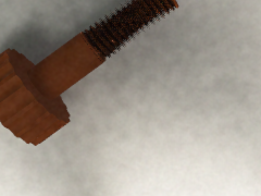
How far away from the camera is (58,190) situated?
0.145m

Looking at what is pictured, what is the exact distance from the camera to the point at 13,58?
12.2cm

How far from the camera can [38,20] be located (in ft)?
0.439

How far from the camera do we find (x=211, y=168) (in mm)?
146

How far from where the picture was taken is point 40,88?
12.1 centimetres

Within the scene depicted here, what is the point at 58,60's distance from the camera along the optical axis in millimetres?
120

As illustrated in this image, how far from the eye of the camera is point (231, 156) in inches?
5.72
